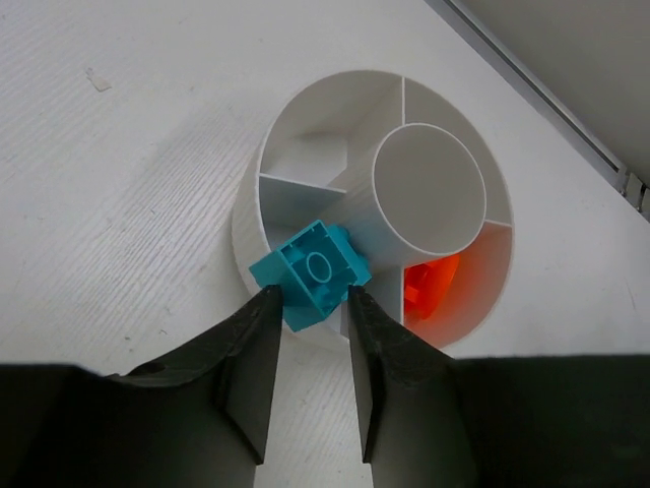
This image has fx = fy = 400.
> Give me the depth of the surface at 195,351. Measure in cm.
roughly 8.4 cm
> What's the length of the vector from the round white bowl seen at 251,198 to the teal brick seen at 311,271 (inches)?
roughly 1.7 in
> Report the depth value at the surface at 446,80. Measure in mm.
roughly 360 mm
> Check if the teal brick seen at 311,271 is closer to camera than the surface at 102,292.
yes
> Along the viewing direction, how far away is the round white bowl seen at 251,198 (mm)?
roughly 171 mm
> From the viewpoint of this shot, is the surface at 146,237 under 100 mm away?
no
